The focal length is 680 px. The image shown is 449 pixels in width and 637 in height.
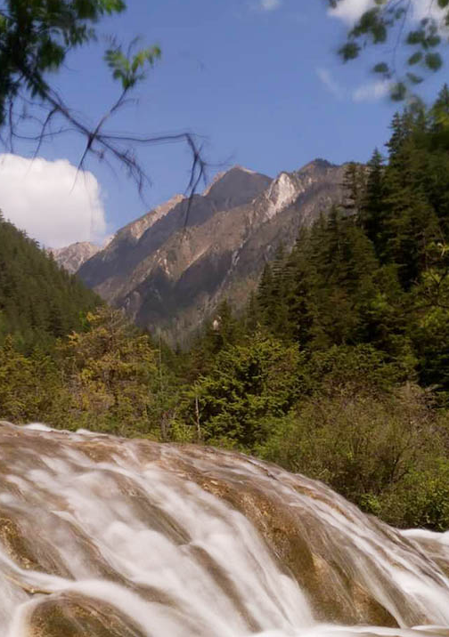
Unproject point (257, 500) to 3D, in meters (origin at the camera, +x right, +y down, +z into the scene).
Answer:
(0.45, 2.47, 9.14)

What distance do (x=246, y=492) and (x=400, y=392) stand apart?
63.0 ft

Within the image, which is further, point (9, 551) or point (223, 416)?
point (223, 416)

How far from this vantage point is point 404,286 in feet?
171

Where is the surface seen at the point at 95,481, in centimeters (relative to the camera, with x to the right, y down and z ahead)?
(-166, 211, 861)

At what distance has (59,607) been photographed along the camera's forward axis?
5313 mm

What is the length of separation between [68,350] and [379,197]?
33.5m

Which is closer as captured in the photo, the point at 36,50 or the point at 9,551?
the point at 36,50

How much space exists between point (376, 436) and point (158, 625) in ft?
41.4

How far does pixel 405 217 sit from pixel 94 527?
160ft

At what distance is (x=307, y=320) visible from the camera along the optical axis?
51.2 metres

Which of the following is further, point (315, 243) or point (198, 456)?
point (315, 243)

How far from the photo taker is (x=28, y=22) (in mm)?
3050

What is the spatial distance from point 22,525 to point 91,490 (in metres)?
1.76

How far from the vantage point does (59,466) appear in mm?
9004

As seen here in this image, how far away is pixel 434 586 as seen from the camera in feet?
31.7

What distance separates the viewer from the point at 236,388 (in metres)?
31.8

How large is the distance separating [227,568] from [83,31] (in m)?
6.04

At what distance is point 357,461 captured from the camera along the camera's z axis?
1761 centimetres

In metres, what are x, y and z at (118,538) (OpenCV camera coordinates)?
(-1.18, 2.44, 7.37)

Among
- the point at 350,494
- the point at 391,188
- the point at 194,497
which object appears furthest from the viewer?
the point at 391,188

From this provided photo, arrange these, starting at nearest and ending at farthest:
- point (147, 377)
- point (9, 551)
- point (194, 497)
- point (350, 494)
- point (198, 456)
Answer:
point (9, 551) → point (194, 497) → point (198, 456) → point (350, 494) → point (147, 377)

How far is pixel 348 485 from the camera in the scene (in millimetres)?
17681
